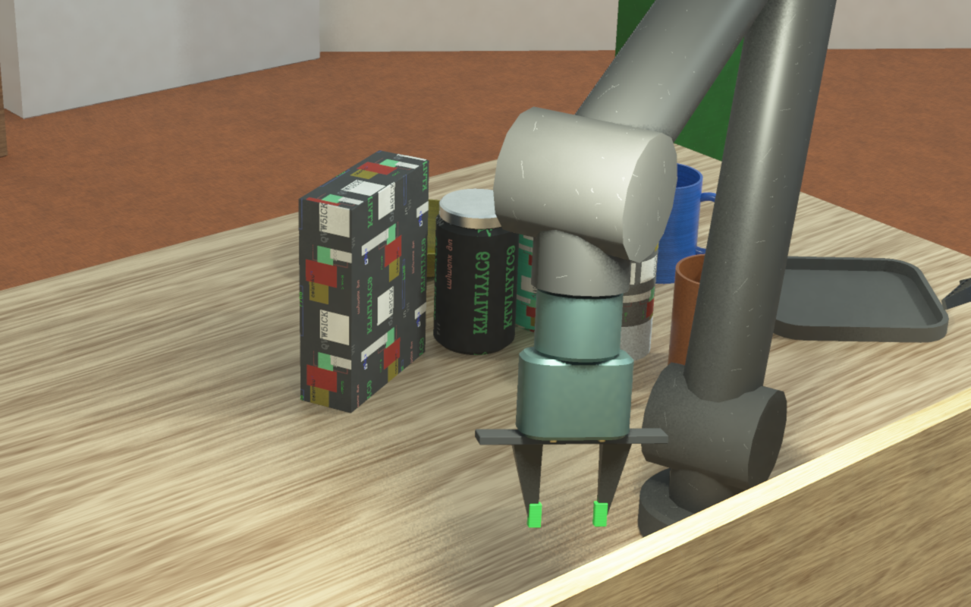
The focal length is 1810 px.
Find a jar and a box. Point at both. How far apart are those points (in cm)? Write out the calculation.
Jar: pixel (474, 275), depth: about 180.5 cm
Box: pixel (362, 278), depth: about 168.8 cm
Gap in the image plane: about 10.3 cm
Depth gap = 180.5 - 168.8 = 11.7 cm
Total distance = sqrt(gap in the image plane^2 + depth gap^2) = sqrt(10.3^2 + 11.7^2) = 15.6 cm
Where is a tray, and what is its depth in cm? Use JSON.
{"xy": [858, 301], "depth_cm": 199.4}
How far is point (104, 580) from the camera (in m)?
1.454
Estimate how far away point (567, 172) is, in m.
1.177
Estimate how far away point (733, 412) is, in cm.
146.4
